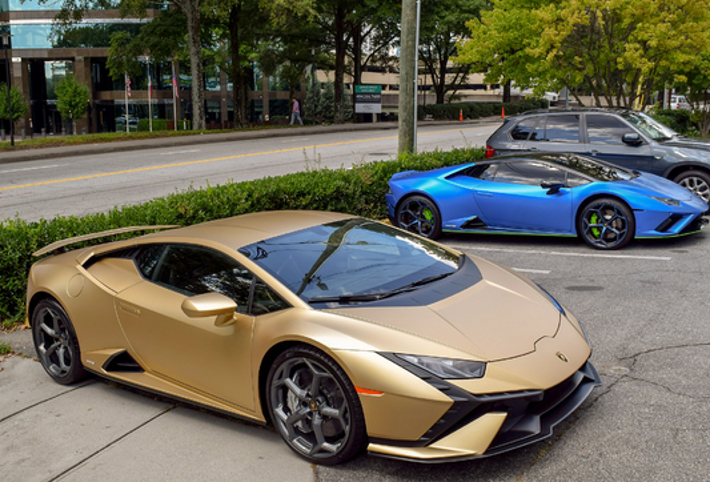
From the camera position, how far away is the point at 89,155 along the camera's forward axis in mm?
25298

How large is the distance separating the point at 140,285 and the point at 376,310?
1.74 m

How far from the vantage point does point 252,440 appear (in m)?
4.30

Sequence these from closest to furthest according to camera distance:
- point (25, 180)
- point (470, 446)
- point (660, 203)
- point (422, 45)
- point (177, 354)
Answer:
1. point (470, 446)
2. point (177, 354)
3. point (660, 203)
4. point (25, 180)
5. point (422, 45)

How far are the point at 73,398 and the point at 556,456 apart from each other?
3.24 meters

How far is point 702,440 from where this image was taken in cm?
403

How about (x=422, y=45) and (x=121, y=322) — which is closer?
(x=121, y=322)

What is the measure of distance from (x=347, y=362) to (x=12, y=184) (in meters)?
15.7

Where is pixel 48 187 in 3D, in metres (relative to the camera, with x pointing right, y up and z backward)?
(-6.95, 1.22, -16.56)

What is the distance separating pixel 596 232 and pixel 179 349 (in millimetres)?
6328

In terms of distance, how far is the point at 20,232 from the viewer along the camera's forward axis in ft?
21.9

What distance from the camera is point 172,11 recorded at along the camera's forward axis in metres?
36.7

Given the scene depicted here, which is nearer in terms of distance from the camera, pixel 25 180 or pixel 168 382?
pixel 168 382

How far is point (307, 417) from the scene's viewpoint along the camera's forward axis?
396 cm

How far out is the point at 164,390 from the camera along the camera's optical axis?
15.1ft

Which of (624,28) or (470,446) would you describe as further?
(624,28)

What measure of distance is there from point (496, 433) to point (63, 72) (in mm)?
56159

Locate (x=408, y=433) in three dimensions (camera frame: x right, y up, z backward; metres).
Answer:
(0.27, -0.96, -3.63)

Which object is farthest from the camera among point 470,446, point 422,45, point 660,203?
point 422,45

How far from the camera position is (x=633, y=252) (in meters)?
8.96

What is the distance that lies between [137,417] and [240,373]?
97cm

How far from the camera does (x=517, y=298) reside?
4555 mm

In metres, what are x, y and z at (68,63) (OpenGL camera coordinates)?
(-20.81, 12.92, -52.99)
